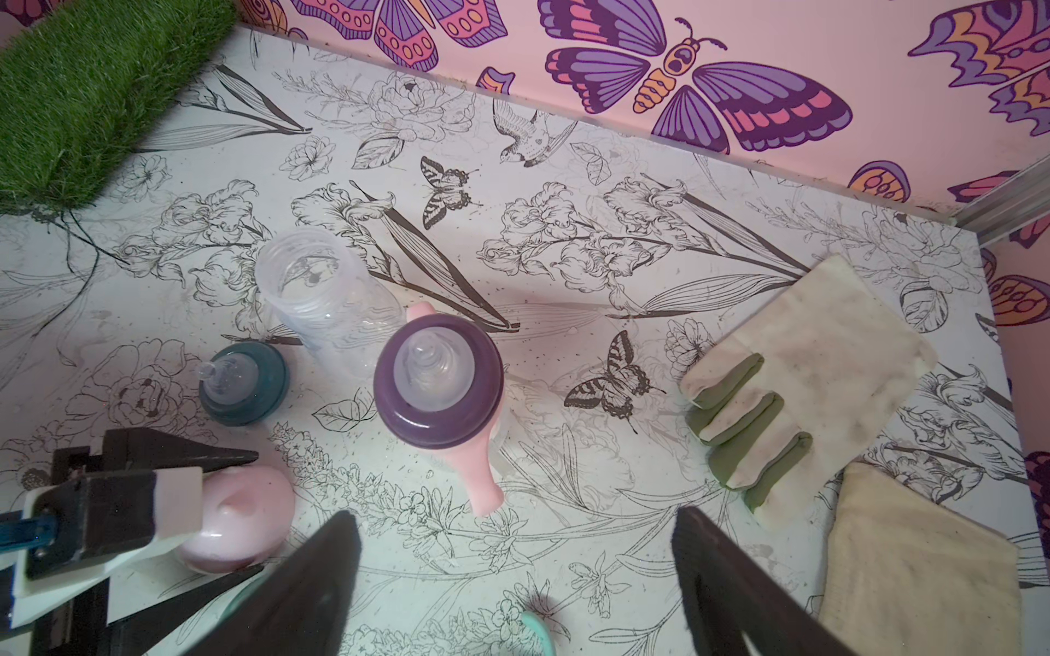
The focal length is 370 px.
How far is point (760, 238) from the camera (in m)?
0.407
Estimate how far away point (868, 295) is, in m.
0.376
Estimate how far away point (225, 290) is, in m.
0.360
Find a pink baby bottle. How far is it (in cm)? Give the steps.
Pixel: (439, 370)
Endpoints: (377, 409), (501, 409)
Size in the image = 501 - 377 = 124 px
Physical size ~ 6.2 cm
Depth = focal length * physical size / size in the image = 370 * 6.2 / 124 = 18.5 cm
